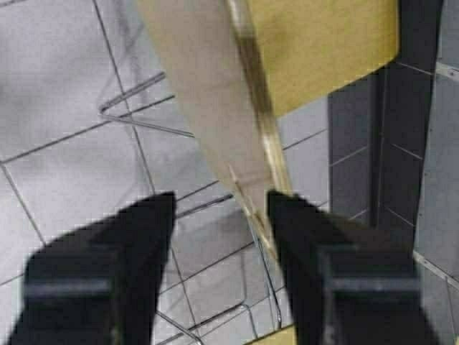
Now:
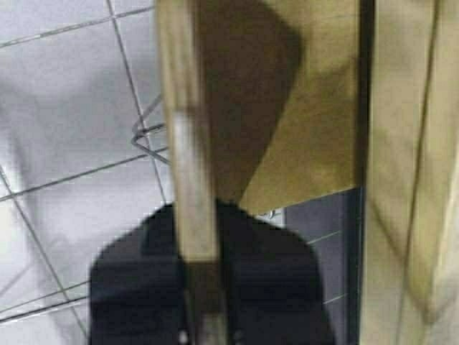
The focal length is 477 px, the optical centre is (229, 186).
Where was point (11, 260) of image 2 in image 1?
[56, 179]
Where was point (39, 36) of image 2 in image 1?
out of view
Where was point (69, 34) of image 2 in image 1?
out of view
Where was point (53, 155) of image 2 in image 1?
[94, 71]
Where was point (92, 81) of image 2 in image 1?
out of view
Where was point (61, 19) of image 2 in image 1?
out of view
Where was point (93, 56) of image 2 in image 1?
out of view
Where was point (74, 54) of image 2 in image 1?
out of view
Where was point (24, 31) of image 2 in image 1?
out of view
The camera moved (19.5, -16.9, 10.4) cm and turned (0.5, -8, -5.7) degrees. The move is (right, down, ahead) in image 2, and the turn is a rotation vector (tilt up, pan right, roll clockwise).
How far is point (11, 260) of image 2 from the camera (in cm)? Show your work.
In image 1: (56, 179)
Lens distortion: small
With the camera's turn undone = (56, 179) rotated by (-0.5, 8, 5.7) degrees = (129, 170)
Parallax in x = 129 − 11 = 118 px
Pixels from centre = 129 − 229 = -100 px
Depth = (focal length × move right − pixels from centre × move ahead) / parallax = (477 × 19.5 − (-100) × 10.4) / 118 = (9301.5 − (-1040)) / 118 = 10341.5 / 118 = 87.6 cm
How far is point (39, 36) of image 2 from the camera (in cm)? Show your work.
In image 1: out of view, so can't triangulate
Depth ≈ 71.6 cm
